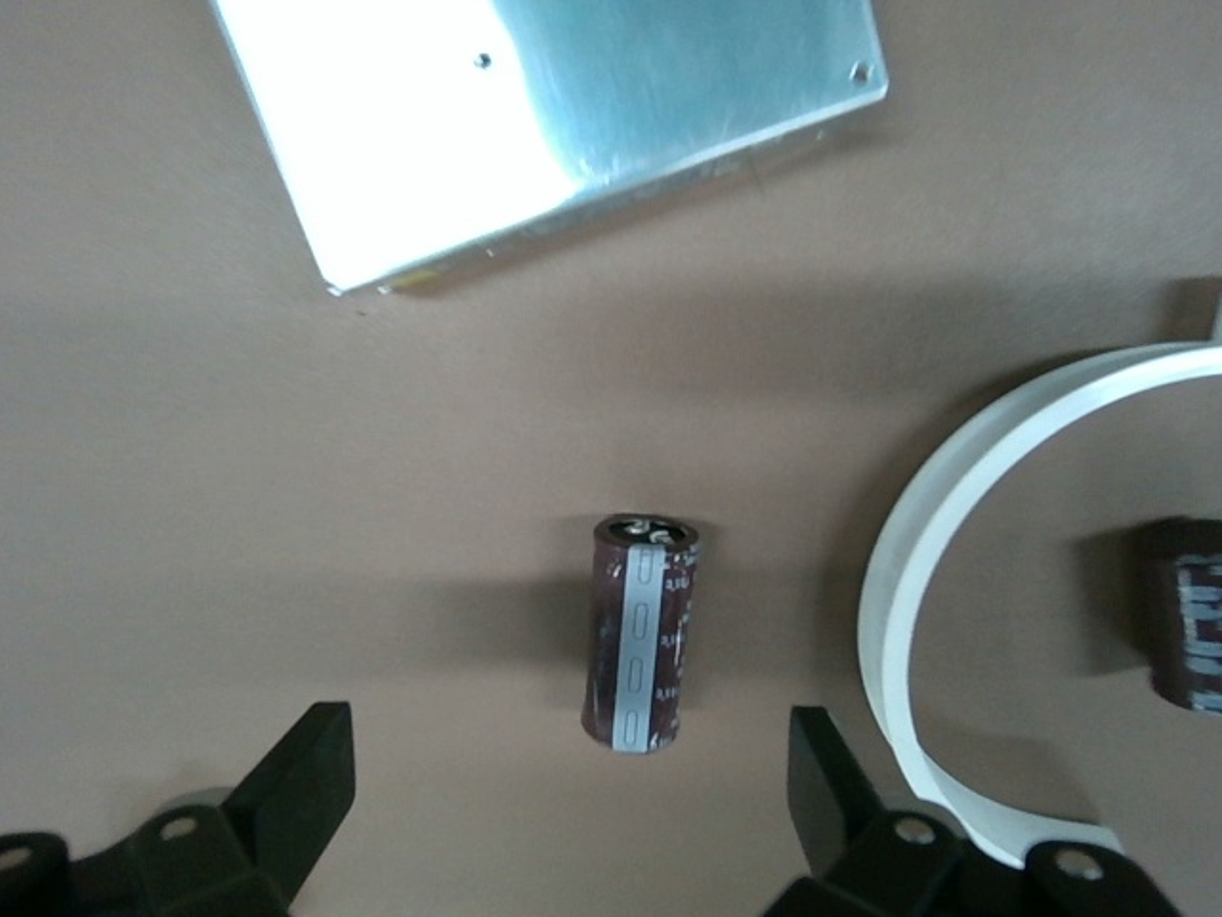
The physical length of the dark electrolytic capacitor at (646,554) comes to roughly 2.6 inches.
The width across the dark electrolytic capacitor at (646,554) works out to 1.0 inches.
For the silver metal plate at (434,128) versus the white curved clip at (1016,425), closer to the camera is the silver metal plate.
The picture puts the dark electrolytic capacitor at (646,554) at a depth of 7.7 inches.
